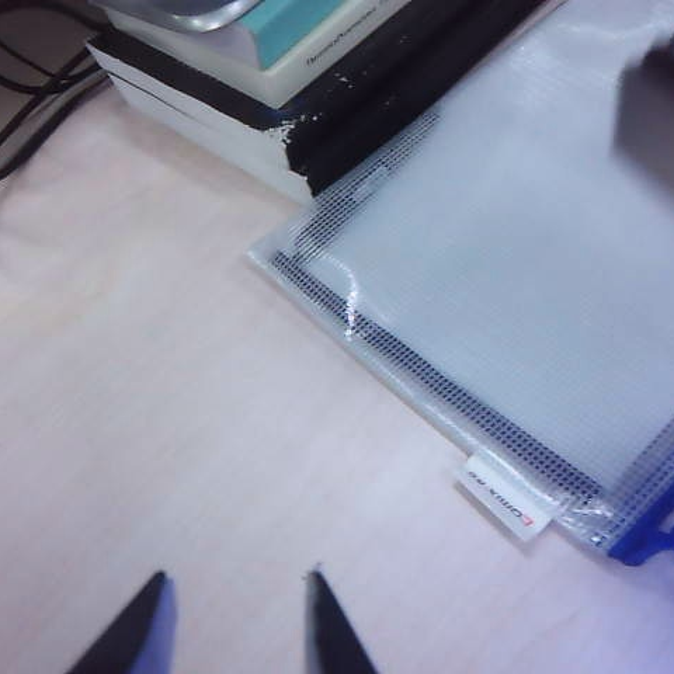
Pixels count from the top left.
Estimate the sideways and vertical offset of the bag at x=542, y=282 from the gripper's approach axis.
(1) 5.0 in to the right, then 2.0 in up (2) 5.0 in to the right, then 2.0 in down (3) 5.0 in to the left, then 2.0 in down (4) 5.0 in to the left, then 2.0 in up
2

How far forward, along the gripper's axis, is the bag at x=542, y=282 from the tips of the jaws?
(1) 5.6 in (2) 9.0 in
2

